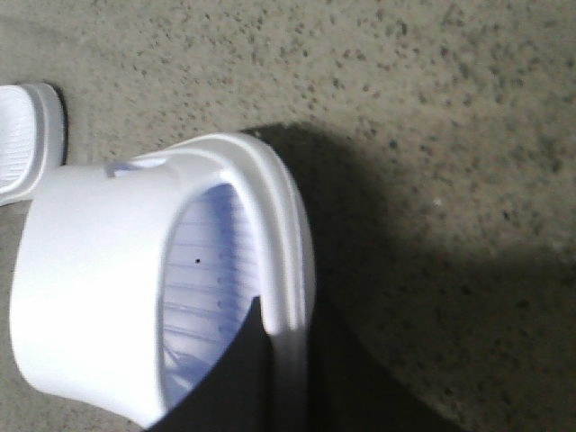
camera to the spot at (x=33, y=184) distance pls
Measure in mm.
Answer:
Around 285 millimetres.
Who's farther from the camera here, the spot at (x=537, y=335) or the spot at (x=405, y=309)?
Answer:
The spot at (x=405, y=309).
Which one's nearer, the spot at (x=338, y=391) or the spot at (x=439, y=215)?
Answer:
The spot at (x=338, y=391).
